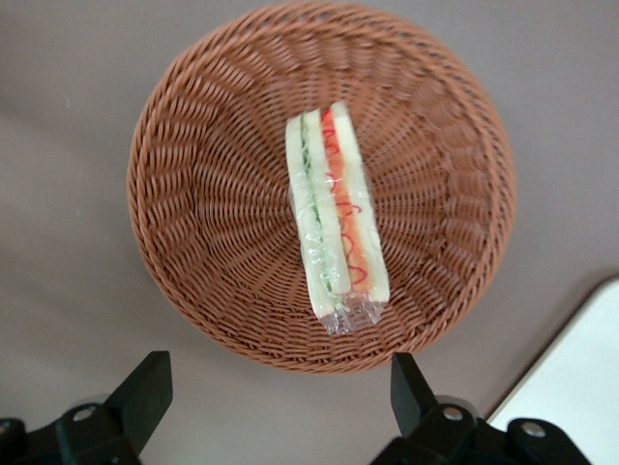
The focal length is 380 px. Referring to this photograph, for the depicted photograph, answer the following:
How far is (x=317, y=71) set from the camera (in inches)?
11.27

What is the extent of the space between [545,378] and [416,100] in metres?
0.312

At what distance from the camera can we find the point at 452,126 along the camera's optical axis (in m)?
0.272

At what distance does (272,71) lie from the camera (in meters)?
0.285

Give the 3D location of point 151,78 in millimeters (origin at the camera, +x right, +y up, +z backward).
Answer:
(-133, 131, -308)

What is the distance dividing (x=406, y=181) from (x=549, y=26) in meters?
0.149

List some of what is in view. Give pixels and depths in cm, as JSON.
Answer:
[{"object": "sandwich", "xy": [334, 229], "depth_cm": 23.5}, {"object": "basket", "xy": [214, 214], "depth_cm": 33.6}]

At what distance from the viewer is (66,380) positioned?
0.438 m

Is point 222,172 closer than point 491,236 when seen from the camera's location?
No

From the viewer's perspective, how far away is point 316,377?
409 mm

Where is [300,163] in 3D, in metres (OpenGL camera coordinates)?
(-0.008, 0.051, -0.260)

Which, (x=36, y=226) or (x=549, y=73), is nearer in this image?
(x=549, y=73)

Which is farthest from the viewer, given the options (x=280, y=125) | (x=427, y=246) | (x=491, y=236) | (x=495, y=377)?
(x=495, y=377)

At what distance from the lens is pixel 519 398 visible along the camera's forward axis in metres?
0.393

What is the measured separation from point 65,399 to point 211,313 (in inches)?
10.50

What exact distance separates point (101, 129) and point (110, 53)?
0.207 ft

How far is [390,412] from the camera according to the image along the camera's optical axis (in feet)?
1.376

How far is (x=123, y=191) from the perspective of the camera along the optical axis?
34.6 centimetres
